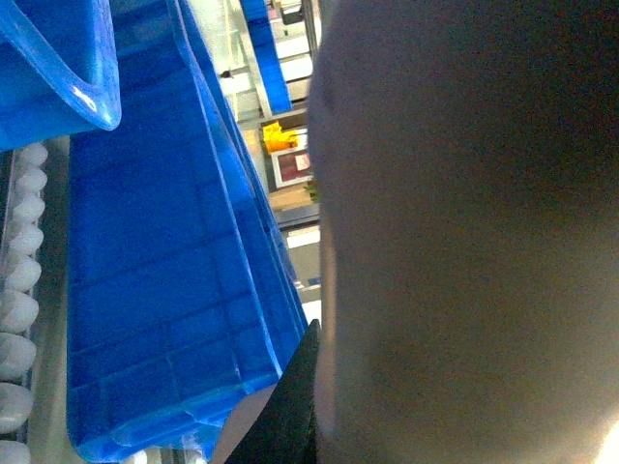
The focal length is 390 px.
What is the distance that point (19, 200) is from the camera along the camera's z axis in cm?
34.5

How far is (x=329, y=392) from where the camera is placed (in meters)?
0.067

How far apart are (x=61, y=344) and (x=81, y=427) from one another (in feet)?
0.291

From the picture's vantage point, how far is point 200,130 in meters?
0.429

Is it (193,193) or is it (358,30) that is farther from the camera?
(193,193)

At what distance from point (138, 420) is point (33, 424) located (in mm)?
76

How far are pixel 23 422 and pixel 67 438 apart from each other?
0.175 feet

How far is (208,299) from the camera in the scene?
1.066 ft

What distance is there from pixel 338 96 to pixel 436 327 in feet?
0.103

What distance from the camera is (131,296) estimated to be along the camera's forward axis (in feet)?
1.079

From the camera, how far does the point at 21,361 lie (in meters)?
0.264

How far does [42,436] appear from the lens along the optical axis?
11.35 inches

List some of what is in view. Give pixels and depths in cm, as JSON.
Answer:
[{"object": "pale tray", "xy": [464, 233], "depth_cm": 4.4}]

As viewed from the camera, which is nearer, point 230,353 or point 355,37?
point 355,37

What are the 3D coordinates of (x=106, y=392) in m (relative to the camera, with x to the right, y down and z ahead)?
(-0.159, 0.117, 0.292)

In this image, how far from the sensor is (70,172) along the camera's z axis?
1.346ft

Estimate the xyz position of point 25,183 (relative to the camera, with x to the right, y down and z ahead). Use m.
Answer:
(-0.268, -0.051, 0.357)

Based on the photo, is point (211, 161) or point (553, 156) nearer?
point (553, 156)
